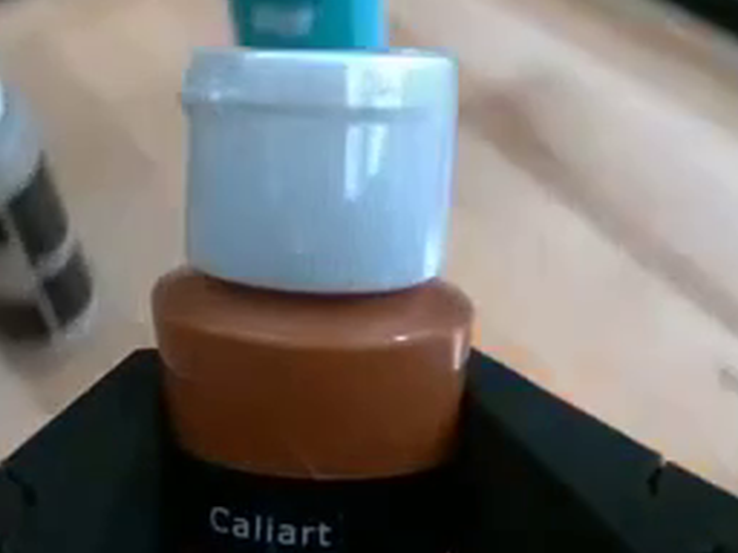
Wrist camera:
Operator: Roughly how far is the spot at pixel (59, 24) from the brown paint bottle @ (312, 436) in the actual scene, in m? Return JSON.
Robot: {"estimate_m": 0.339}
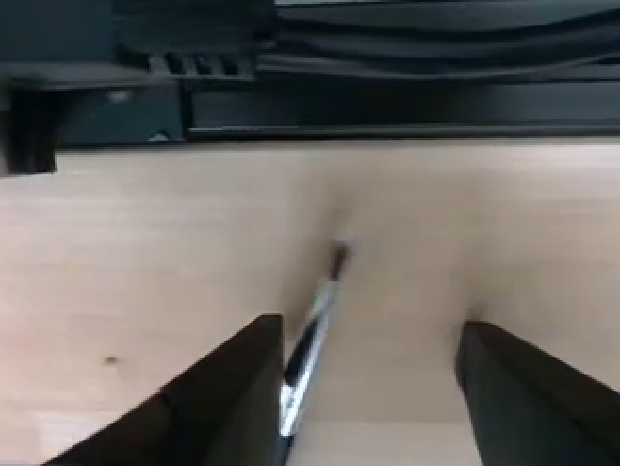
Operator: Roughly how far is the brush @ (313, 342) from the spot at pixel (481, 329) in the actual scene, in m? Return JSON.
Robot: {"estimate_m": 0.028}
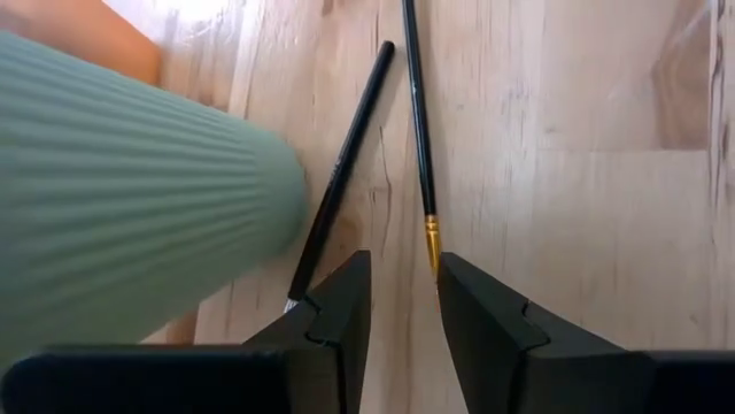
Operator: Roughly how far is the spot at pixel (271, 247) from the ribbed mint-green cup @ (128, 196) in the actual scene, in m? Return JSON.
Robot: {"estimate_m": 0.065}
